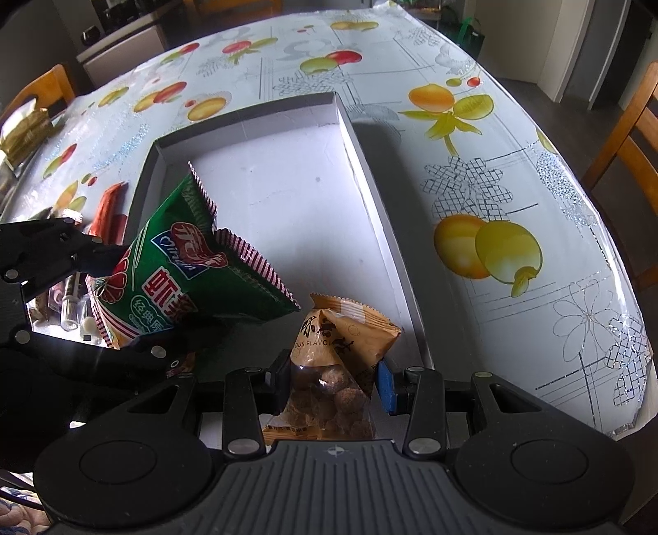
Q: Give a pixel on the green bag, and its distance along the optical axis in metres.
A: (193, 279), 0.138 m
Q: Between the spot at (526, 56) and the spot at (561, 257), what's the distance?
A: 2.233 m.
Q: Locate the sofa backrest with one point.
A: Not found.
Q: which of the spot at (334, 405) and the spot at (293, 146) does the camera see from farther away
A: The spot at (293, 146).
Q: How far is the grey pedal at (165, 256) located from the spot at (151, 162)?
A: Grey pedal not visible.
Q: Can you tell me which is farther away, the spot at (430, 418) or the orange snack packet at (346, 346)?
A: The orange snack packet at (346, 346).
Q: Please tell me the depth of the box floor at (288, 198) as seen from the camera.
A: 0.247 m.
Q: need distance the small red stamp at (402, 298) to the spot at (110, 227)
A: Not visible.
